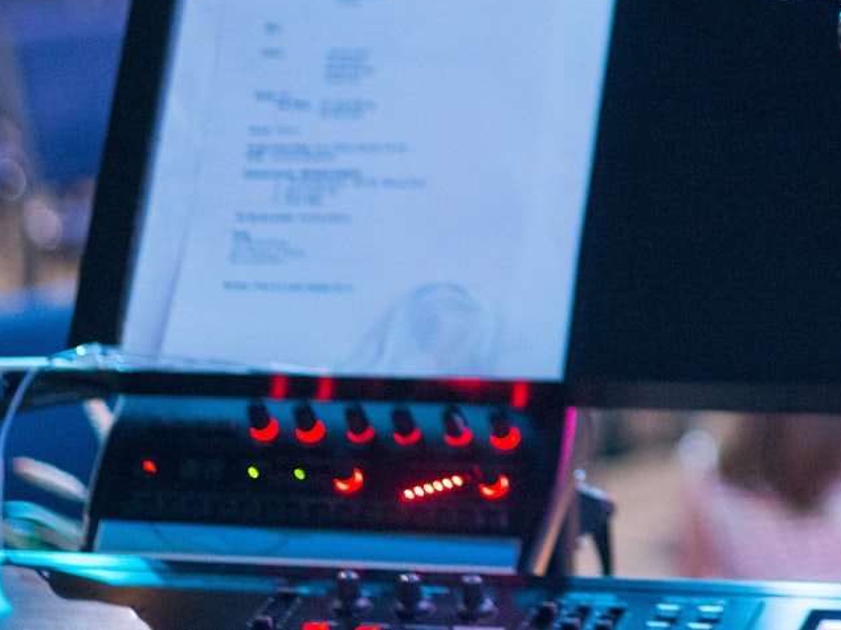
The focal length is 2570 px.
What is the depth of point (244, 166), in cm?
132.6
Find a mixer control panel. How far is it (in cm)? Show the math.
Location: (327, 467)
Endpoints: (97, 471), (558, 467)
Size in pixels = √((558 − 97)² + (471 − 467)²) = 461 px
Physical size ≈ 23.4 cm
Distance = focal length × physical size ÷ size in pixels = 2570 × 23.4 ÷ 461 = 130.5 cm
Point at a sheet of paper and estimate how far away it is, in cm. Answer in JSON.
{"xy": [378, 139], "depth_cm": 131.8}
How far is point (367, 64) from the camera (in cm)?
133.2
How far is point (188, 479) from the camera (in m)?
1.318
